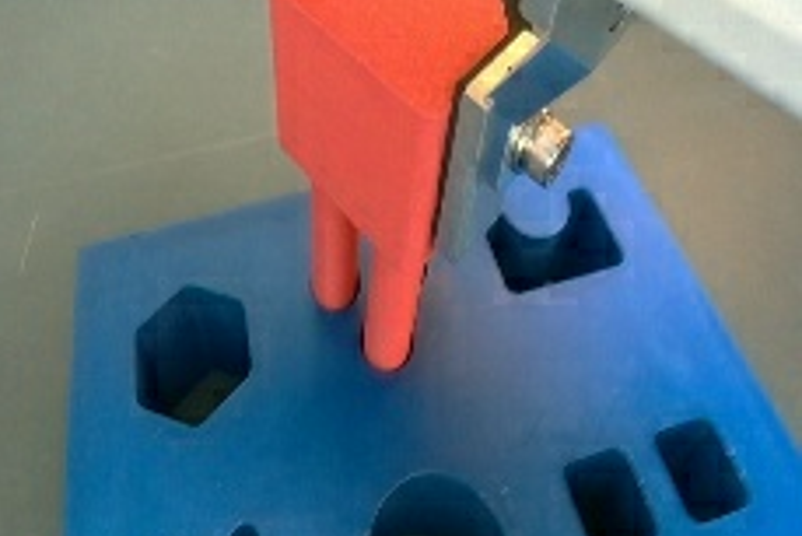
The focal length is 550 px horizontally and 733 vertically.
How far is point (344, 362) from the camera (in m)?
0.190
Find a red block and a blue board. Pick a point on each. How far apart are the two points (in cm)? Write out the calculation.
Red block: pixel (376, 29), depth ≈ 13.1 cm
Blue board: pixel (618, 488), depth ≈ 18.0 cm
Offset in the image plane ≈ 12.9 cm
Depth offset = 18.0 − 13.1 = 4.9 cm
Distance = √(offset in the image plane² + depth offset²) = √(12.9² + 4.9²) = 13.8 cm
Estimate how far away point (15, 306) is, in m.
0.260
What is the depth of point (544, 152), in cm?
10.7
